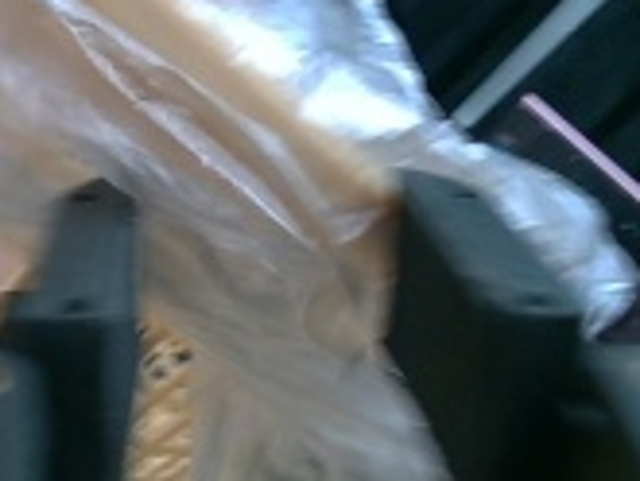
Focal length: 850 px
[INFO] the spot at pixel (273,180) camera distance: 10.7 cm
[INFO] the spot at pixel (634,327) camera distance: 199.6 cm
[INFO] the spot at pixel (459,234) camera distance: 9.2 cm
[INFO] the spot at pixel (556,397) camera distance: 8.0 cm
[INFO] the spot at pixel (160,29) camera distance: 9.6 cm
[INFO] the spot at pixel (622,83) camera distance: 216.4 cm
